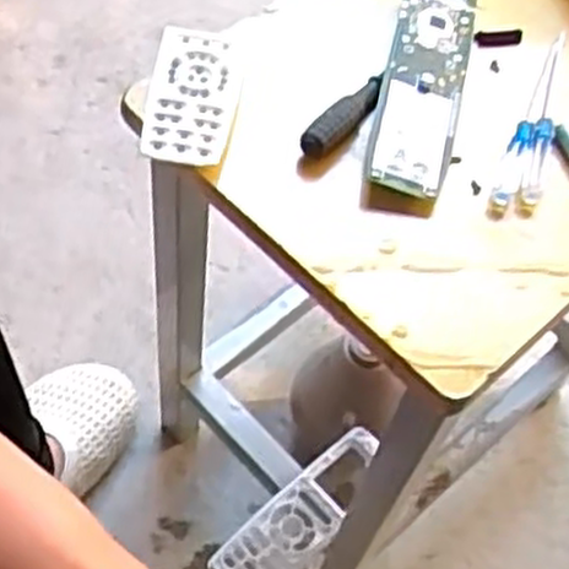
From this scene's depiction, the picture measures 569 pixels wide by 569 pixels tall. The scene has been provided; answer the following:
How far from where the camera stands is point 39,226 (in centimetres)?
98.2

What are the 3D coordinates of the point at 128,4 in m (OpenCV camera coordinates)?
(-0.185, -0.331, 1.131)

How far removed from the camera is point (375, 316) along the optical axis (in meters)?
0.438

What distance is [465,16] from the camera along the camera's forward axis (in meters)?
0.533

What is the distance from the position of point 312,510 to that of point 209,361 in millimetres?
169

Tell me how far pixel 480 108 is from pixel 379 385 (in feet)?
0.957

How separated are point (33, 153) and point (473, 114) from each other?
25.24 inches

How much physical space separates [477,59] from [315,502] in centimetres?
34.7

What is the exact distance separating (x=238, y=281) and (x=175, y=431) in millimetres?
180

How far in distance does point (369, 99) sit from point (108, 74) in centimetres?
64.6

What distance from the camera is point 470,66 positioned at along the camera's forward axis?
20.40 inches

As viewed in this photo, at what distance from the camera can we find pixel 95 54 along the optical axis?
3.556ft

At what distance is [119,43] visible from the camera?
3.557 feet

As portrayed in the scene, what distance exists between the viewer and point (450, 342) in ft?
1.420

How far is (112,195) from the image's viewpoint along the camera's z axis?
1.005 metres

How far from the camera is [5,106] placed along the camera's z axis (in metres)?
1.040

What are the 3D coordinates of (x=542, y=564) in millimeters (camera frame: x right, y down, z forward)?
(221, 240, 828)

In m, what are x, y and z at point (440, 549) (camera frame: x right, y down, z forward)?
(0.133, 0.226, 0.821)
